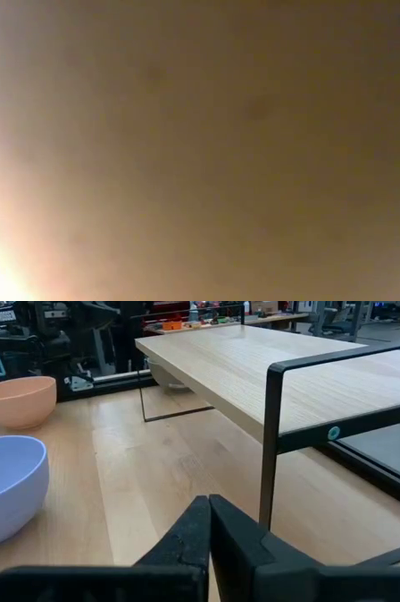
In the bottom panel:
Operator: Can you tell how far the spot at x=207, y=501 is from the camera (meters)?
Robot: 0.098 meters.
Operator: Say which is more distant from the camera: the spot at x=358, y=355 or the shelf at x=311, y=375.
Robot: The shelf at x=311, y=375.
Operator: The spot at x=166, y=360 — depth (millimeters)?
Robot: 313 millimeters.
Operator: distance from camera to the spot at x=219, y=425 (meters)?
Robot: 0.516 meters.
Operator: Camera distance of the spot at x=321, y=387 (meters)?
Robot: 0.203 meters.
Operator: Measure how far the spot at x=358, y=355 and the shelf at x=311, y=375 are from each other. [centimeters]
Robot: 8.7 centimeters.
